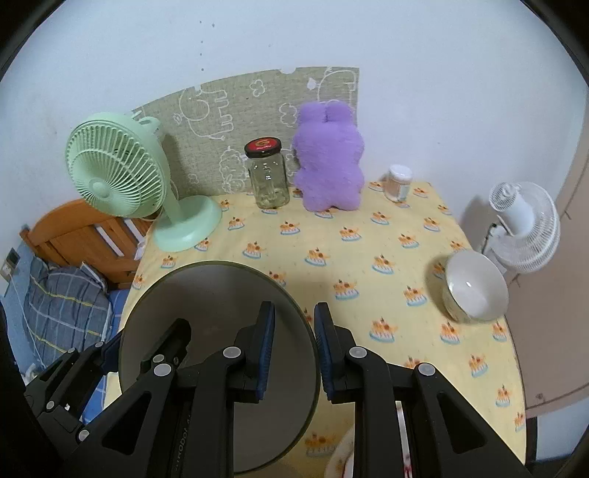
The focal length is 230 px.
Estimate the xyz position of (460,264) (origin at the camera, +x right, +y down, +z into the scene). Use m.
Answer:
(0.269, 0.019, 0.292)

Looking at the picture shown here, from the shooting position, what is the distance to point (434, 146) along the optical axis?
45.6 centimetres

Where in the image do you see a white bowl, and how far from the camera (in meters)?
(475, 287), 0.289 meters

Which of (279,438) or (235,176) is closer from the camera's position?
(279,438)

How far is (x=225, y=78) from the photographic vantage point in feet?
1.113

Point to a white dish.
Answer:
(342,456)

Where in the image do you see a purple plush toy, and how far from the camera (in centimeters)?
(330,161), 39.5 centimeters

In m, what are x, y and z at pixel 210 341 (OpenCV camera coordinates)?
(-0.058, 0.062, 0.142)

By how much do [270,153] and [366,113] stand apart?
23.6 cm

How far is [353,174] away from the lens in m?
0.409

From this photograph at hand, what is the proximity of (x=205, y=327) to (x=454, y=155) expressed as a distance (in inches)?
26.79

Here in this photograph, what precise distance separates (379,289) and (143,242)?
24.79 inches

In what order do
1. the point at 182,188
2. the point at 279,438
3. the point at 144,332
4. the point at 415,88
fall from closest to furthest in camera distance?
the point at 279,438 < the point at 144,332 < the point at 415,88 < the point at 182,188

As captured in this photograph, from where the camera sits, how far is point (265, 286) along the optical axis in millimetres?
126

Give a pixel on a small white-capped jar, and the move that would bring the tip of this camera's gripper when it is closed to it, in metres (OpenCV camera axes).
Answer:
(398, 181), offset (0.226, -0.189, 0.308)

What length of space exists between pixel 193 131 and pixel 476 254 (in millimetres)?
609

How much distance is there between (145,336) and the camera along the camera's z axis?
0.410 feet

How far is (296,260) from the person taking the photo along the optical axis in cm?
40.0

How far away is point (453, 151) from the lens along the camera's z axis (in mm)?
457

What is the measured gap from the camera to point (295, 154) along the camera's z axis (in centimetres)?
49.2

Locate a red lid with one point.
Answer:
(263, 146)

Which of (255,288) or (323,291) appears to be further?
(323,291)

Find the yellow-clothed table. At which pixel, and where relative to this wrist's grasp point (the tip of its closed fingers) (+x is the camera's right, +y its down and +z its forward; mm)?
(368, 235), offset (145, -69, 292)
